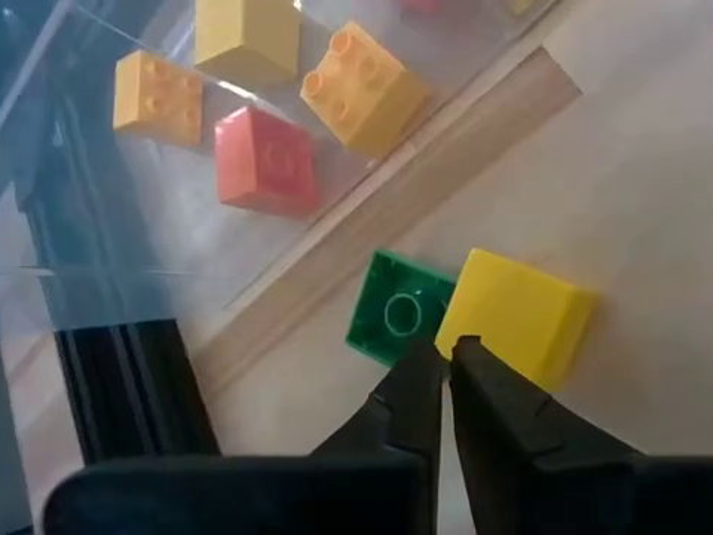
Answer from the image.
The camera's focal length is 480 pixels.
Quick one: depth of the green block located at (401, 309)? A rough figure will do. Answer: about 14 cm
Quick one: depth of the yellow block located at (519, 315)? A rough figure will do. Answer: about 11 cm
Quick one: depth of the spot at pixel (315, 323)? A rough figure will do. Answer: about 19 cm
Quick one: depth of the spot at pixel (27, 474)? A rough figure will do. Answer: about 33 cm
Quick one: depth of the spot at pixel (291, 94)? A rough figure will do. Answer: about 21 cm
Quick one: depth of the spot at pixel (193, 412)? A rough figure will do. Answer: about 23 cm
